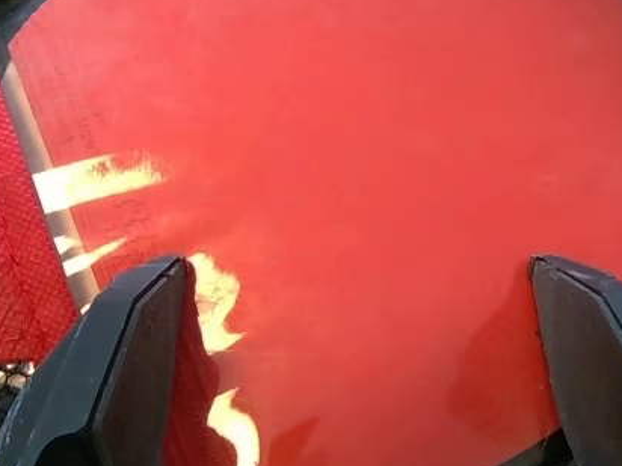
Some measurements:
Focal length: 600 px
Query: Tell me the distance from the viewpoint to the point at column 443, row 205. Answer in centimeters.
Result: 12.4 centimeters
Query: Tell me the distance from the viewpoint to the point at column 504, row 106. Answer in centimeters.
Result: 13.1 centimeters
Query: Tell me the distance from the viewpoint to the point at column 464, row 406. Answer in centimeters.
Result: 11.4 centimeters
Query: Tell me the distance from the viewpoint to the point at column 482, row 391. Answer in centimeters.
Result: 11.5 centimeters
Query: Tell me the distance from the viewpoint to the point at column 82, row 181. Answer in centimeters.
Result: 12.0 centimeters
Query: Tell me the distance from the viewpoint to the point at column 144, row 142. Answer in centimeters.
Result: 12.5 centimeters
